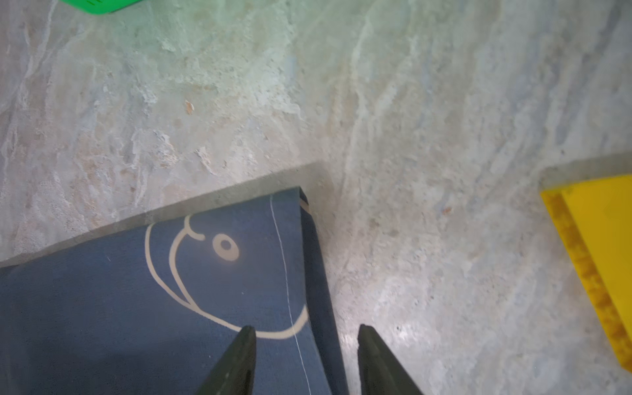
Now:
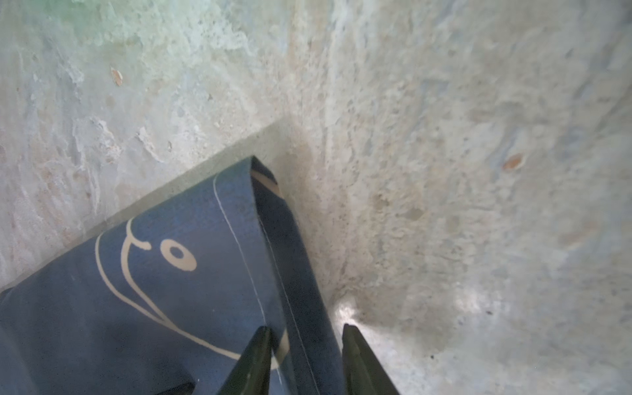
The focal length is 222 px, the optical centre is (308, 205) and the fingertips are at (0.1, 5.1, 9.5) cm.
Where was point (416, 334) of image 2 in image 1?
[388, 312]
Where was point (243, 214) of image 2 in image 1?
[290, 223]
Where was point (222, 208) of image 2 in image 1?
[274, 217]
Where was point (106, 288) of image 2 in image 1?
[146, 269]
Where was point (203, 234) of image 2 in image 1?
[254, 233]
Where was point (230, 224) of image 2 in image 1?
[277, 228]
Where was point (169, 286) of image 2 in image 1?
[206, 272]
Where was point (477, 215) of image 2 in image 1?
[428, 237]
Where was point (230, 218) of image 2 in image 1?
[279, 224]
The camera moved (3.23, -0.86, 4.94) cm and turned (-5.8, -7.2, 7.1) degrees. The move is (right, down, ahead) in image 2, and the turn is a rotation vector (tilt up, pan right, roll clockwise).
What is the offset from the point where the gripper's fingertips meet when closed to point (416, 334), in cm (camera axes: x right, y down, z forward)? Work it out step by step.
In image 1: (388, 312)
Lens distortion: small
Corrected for the turn = (388, 312) rotated by (5.8, 7.2, -7.1) degrees = (429, 278)
Disparity in y = 278 - 334 = -56 px
Pixels from centre = 278 - 205 = 73 px
Depth = (focal length * move down - pixels from centre * move ahead) / disparity = (222 * (-0.86) - 73 * 4.94) / (-56) = (-190.92 - 360.62) / (-56) = -551.54 / (-56) = 9.8 cm
Right of the camera ≈ 4.8 cm
Down from the camera ≈ 5.4 cm
From the fingertips = (right, down, depth) - fingertips = (4.8, 5.4, 9.8) - (0.1, 5.1, 9.5) = (4.7, 0.3, 0.3) cm
Between the fingers? maybe
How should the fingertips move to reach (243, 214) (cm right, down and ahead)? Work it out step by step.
In image 1: (290, 223)
Lens distortion: small
Corrected for the turn = (290, 223) rotated by (5.8, 7.2, -7.1) degrees = (319, 201)
Disparity in x = 319 - 243 = 76 px
Pixels from centre = 319 - 308 = 11 px
Depth = (focal length * move right - pixels from centre * move ahead) / disparity = (222 * 3.23 - 11 * 4.94) / 76 = (717.06 - 54.34) / 76 = 662.72 / 76 = 8.7 cm
Right of the camera = (x - centre x) * depth / focal length = (243 - 308) * 8.7 / 222 = -2.5 cm
Down from the camera = (y - centre y) * depth / focal length = (214 - 205) * 8.7 / 222 = 0.4 cm
From the fingertips = (right, down, depth) - fingertips = (-2.5, 0.4, 8.7) - (0.1, 5.1, 9.5) = (-2.6, -4.7, -0.8) cm
Between the fingers? no
